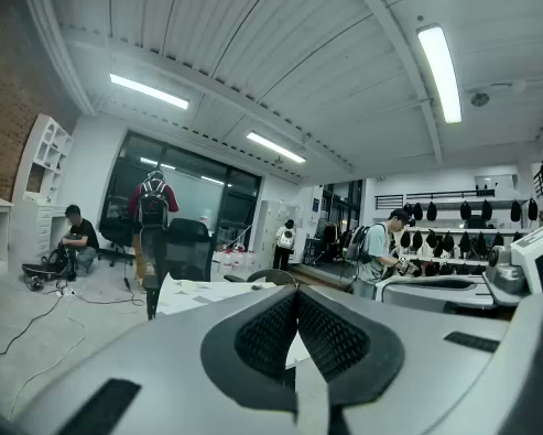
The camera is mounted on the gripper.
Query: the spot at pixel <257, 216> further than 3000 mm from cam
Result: Yes
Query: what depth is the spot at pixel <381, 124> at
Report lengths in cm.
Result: 188
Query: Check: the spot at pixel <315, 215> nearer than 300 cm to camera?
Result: No
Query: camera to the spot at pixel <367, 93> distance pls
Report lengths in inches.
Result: 57
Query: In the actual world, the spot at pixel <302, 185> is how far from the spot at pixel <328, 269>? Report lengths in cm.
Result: 247
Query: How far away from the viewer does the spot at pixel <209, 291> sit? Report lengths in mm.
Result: 852
